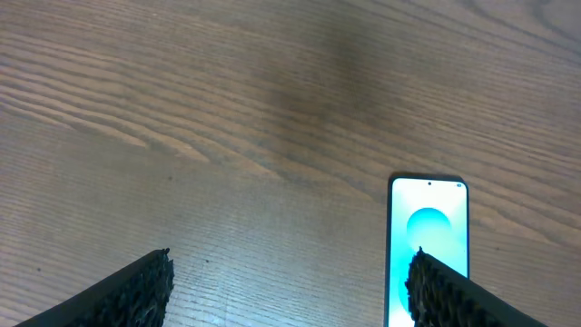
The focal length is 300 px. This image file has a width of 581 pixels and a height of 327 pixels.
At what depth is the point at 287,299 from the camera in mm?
271

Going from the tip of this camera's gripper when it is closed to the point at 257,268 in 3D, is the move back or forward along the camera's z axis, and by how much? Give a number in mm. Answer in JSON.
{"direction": "forward", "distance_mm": 179}

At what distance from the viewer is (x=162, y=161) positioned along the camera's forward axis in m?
0.29

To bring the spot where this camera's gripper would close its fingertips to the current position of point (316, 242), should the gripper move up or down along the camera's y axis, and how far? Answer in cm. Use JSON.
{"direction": "down", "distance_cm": 4.0}

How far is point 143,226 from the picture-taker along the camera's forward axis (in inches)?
10.91

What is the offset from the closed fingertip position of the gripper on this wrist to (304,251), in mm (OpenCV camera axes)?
(12, 48, 183)

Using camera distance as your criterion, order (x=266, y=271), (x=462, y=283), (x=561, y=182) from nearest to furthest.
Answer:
1. (x=462, y=283)
2. (x=266, y=271)
3. (x=561, y=182)

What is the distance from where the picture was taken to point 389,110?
0.30 metres

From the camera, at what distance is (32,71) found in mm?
296

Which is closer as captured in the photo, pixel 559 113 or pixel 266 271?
pixel 266 271

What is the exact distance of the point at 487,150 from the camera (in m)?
0.30

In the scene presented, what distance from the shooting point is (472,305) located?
67mm

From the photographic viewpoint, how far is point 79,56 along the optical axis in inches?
11.83

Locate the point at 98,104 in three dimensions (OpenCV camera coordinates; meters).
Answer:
(-0.195, -0.060, 0.293)

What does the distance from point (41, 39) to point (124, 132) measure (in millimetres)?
136

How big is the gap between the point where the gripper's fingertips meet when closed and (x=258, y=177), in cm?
19.6

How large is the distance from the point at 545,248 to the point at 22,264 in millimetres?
496

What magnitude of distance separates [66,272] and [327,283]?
0.24m

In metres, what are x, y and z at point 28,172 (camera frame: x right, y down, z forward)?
(-0.254, 0.008, 0.281)

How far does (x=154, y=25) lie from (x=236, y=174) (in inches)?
7.15

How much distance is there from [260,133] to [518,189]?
0.866 ft

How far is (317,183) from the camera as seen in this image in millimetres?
288

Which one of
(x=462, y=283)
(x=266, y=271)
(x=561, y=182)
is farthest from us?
(x=561, y=182)

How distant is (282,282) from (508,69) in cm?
32.2

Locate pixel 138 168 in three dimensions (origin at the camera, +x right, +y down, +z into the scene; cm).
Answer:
(-14.9, 0.4, 28.5)

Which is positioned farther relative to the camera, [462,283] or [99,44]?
[99,44]

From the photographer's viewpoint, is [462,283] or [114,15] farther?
[114,15]
